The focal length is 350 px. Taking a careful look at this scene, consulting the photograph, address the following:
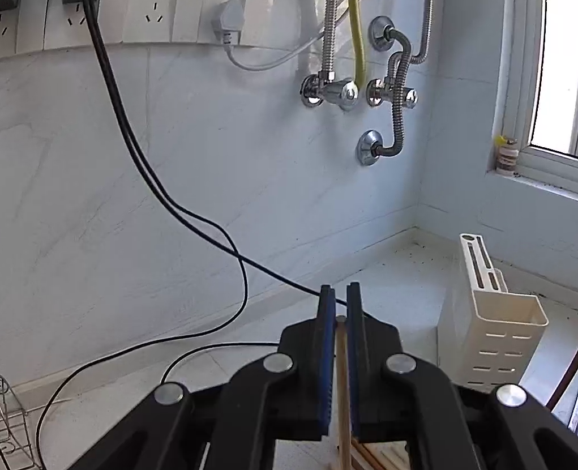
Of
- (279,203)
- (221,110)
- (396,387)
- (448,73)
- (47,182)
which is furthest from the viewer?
(448,73)

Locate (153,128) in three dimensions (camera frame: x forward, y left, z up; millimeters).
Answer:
(349, 152, 112)

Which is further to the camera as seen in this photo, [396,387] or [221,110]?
[221,110]

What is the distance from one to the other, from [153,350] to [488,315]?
424mm

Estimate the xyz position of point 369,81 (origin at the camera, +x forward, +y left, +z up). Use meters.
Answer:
(0.535, -0.129, 0.257)

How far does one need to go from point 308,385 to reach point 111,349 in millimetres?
423

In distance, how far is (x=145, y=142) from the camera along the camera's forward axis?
0.350 m

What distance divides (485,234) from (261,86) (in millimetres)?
552

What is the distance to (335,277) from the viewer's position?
2.147 feet

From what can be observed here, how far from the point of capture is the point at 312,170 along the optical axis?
52.7 centimetres

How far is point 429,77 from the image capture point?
63.3cm

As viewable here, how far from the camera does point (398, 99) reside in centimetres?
46.7

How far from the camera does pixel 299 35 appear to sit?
1.353 ft

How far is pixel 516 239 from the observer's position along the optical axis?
23.96 inches

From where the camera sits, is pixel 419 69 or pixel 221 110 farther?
pixel 419 69

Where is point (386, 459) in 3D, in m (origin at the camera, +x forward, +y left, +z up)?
(0.311, -0.094, -0.245)

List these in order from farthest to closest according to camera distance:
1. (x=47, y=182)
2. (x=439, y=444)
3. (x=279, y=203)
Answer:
(x=279, y=203) > (x=47, y=182) > (x=439, y=444)

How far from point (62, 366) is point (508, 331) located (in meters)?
0.512

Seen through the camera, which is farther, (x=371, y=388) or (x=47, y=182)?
(x=47, y=182)

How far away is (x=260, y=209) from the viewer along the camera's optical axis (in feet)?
1.610

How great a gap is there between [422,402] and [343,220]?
56.3 centimetres

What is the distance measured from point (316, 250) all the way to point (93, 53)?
45.4cm

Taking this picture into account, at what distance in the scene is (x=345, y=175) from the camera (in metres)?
0.578
